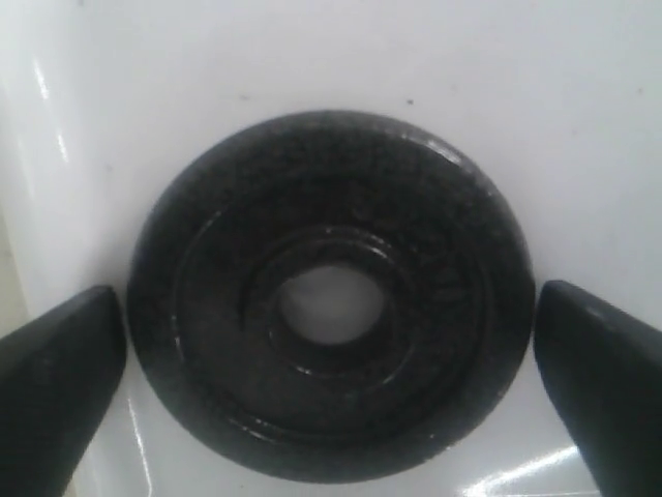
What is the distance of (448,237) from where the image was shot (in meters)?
0.111

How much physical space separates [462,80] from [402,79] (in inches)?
0.54

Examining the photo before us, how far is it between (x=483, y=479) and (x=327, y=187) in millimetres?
98

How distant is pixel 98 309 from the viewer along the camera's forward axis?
0.115 metres

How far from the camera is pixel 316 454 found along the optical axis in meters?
0.123

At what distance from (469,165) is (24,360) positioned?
0.306 ft

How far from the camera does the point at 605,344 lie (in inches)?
3.65

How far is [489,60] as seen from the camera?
0.116m

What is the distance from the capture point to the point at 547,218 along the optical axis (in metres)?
0.125

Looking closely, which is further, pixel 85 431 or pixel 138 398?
pixel 138 398

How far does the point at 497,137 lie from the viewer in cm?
12.0

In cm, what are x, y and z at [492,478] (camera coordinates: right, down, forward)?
(4.6, 7.1, 14.5)

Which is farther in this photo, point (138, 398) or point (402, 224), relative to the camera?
point (138, 398)

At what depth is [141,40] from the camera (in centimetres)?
11.3

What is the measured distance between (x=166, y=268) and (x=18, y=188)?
4.1 cm

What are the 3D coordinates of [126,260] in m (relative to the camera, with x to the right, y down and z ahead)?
(-0.049, 0.009, 0.125)

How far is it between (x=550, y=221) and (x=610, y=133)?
0.080 feet

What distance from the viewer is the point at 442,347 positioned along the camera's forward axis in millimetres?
118

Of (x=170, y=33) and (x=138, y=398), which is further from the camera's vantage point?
(x=138, y=398)

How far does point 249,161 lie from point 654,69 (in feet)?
0.309

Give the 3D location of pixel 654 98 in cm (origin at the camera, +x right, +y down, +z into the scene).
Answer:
(7.5, -2.9, 11.9)
